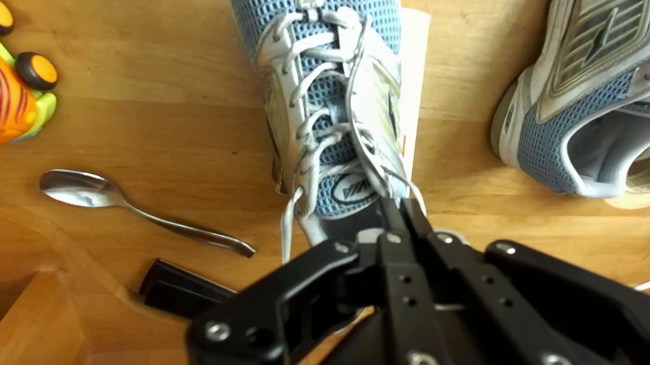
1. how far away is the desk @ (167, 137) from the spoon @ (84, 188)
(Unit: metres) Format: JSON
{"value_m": 0.089}
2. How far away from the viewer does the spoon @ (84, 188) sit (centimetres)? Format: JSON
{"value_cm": 33.8}
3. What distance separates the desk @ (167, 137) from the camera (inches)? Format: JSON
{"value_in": 13.3}
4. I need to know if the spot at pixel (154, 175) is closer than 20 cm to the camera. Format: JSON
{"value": false}
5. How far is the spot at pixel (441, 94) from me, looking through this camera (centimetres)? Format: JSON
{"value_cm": 34.5}
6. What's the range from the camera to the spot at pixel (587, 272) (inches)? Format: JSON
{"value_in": 4.3}
